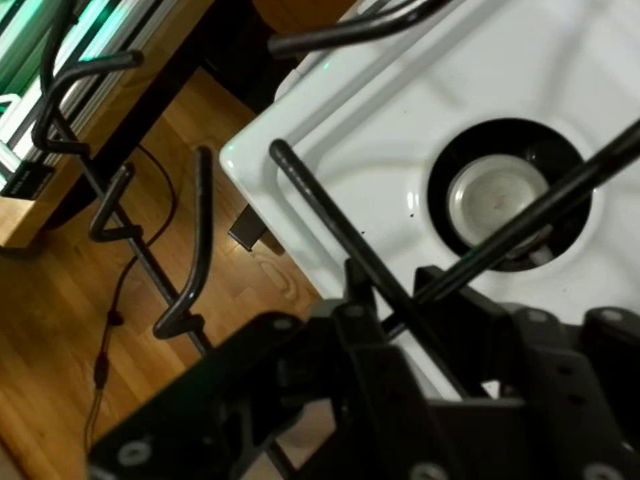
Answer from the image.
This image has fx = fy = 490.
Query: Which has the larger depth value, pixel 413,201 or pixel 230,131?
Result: pixel 230,131
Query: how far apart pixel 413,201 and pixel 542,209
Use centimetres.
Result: 21.1
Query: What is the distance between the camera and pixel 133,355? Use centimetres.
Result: 139.2
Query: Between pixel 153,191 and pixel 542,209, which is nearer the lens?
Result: pixel 542,209
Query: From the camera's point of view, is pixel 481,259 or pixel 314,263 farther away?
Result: pixel 314,263
